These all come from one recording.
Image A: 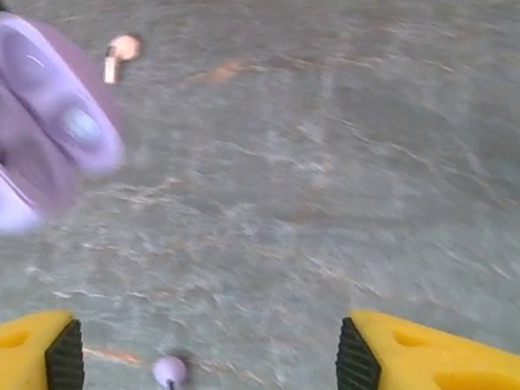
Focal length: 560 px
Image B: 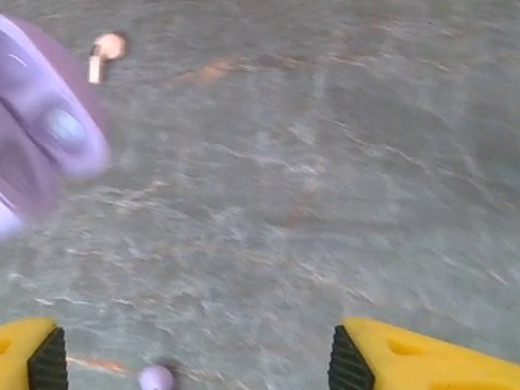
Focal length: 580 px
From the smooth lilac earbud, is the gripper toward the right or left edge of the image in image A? Right.
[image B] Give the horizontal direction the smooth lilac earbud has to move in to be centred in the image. Right.
